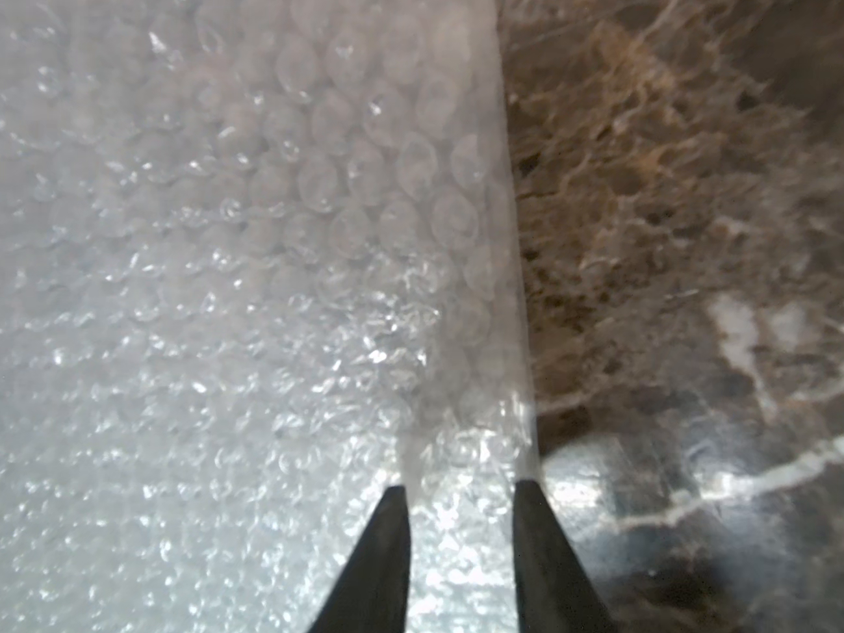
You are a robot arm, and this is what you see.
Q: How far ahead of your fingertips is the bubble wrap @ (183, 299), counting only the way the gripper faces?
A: 2.6 cm
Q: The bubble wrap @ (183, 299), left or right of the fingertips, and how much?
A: left by 6.7 cm
